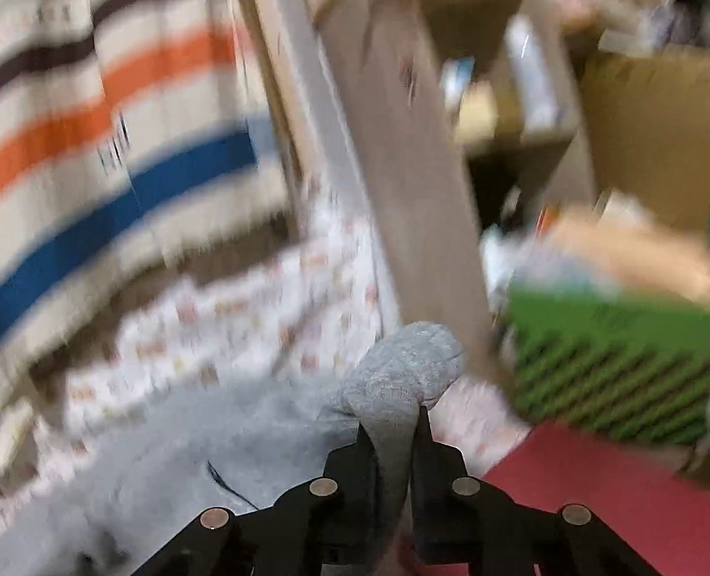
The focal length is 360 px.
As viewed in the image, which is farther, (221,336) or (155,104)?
(221,336)

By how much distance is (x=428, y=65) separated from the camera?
0.971 ft

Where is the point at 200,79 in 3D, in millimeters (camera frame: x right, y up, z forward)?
(-186, 247, 342)

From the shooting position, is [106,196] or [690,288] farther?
[106,196]

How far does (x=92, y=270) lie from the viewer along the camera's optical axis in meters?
0.36

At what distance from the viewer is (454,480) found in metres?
0.08

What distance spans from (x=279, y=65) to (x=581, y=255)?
1.817ft

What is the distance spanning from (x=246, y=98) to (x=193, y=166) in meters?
0.10

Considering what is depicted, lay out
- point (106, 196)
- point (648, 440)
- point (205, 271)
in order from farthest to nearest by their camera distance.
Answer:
point (205, 271) → point (106, 196) → point (648, 440)

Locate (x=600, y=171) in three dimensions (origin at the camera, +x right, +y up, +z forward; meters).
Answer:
(0.370, 0.192, 0.440)

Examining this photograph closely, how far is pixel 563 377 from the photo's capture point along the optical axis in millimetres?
250

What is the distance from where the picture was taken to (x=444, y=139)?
329 millimetres

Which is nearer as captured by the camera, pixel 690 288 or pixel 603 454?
pixel 690 288

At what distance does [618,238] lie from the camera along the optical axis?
0.18m

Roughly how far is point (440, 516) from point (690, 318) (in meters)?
0.21

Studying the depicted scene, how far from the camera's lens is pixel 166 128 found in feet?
1.12

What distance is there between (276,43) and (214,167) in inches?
11.80

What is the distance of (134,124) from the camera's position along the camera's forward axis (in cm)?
33.1

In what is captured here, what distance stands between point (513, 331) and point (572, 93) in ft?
1.24

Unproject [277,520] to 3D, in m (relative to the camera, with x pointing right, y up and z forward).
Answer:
(-0.018, -0.048, 0.063)

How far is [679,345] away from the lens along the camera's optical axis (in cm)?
15.9

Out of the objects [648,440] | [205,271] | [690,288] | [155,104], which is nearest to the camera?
[690,288]

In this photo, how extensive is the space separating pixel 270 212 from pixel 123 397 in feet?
1.09
